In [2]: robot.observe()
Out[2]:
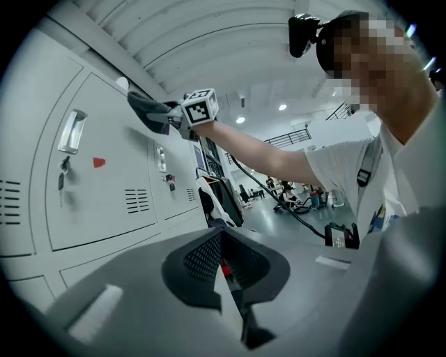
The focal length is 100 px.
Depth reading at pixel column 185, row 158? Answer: 540 mm
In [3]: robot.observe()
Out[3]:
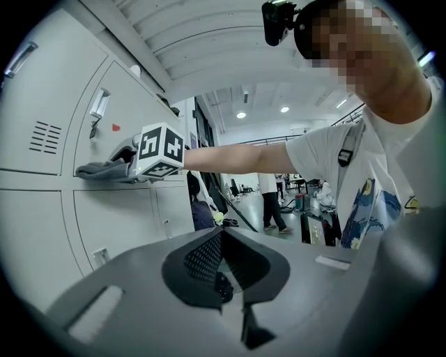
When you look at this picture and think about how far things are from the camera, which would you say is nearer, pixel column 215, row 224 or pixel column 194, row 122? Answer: pixel column 215, row 224
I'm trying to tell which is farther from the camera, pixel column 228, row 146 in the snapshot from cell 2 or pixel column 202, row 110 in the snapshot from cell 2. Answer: pixel column 228, row 146 in the snapshot from cell 2
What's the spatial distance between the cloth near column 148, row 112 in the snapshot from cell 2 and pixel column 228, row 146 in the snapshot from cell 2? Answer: 250 mm
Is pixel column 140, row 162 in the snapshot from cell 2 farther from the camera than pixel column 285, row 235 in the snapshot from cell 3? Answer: no
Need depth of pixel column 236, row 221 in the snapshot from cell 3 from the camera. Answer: 1744 mm
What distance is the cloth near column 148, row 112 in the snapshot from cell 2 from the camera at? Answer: 219 mm
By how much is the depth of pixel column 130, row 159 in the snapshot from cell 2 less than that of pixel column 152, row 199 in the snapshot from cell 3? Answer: 124 mm
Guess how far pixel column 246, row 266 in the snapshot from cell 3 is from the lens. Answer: 68 mm
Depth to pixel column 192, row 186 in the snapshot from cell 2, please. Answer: 531 mm
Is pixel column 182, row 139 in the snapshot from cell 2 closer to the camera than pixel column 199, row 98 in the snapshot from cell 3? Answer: yes
